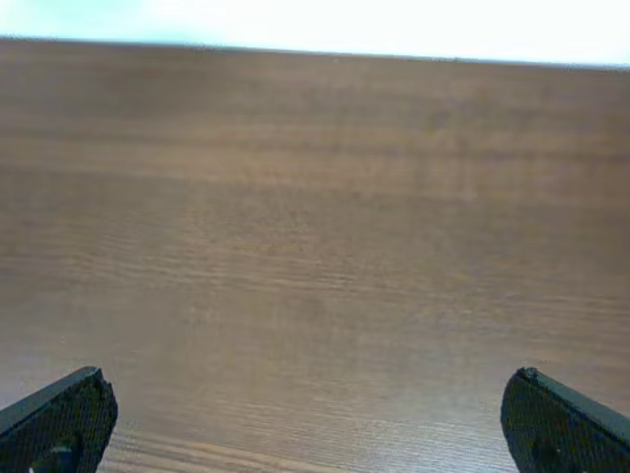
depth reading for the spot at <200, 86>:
445 millimetres
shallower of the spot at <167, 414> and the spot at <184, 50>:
the spot at <167, 414>
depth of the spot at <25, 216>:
421 millimetres
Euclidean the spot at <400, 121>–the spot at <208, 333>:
277 millimetres
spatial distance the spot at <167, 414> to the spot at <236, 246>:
162 millimetres
